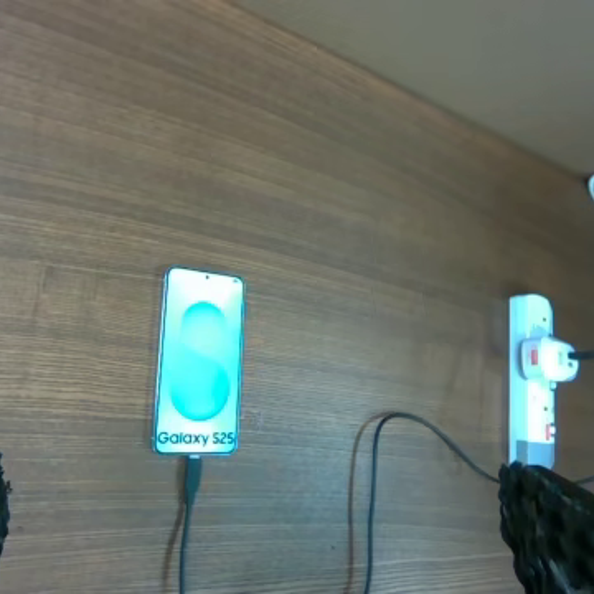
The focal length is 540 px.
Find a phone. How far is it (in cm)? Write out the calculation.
Pixel: (203, 296)
Edges: (194, 453), (204, 270)
Apparent span = √((204 - 194)² + (453 - 270)²) = 183 px
Real span ≈ 14.6 cm
Depth = focal length × real span / apparent span = 540 × 14.6 / 183 = 43.1 cm
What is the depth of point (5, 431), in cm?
35.7
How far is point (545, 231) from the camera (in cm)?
72.6
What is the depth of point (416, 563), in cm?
52.4
